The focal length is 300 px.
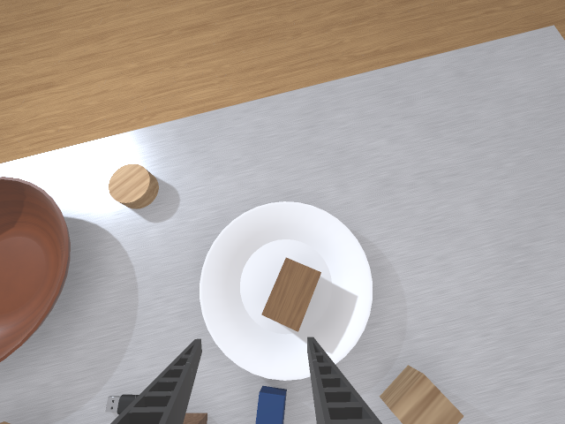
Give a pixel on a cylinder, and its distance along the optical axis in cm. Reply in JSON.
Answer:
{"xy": [133, 186], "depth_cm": 31.9}

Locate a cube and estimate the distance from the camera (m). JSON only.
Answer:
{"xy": [418, 400], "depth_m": 0.228}

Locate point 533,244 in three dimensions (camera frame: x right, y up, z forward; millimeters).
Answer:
(245, -31, 292)

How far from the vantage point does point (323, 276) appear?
0.962ft

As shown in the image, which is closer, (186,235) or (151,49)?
(186,235)

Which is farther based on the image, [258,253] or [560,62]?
[560,62]

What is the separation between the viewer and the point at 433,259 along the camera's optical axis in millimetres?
295

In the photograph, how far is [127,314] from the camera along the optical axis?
0.985 feet

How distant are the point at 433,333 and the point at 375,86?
0.910 ft

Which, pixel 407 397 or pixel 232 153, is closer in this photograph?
pixel 407 397

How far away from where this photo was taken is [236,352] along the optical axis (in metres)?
0.265

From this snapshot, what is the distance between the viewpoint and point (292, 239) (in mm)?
307

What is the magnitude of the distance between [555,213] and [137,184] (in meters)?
0.430

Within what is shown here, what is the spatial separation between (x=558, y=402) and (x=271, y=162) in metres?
0.338

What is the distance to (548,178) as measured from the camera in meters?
0.311

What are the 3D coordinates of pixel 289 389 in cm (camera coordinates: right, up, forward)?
(0.6, -16.0, 27.0)

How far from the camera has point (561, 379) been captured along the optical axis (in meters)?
0.257

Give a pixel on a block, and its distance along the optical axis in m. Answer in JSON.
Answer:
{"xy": [291, 294], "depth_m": 0.259}

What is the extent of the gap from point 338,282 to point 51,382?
11.43 inches

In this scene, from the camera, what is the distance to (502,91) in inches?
13.60

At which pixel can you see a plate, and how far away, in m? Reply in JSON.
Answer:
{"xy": [252, 277], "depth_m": 0.298}
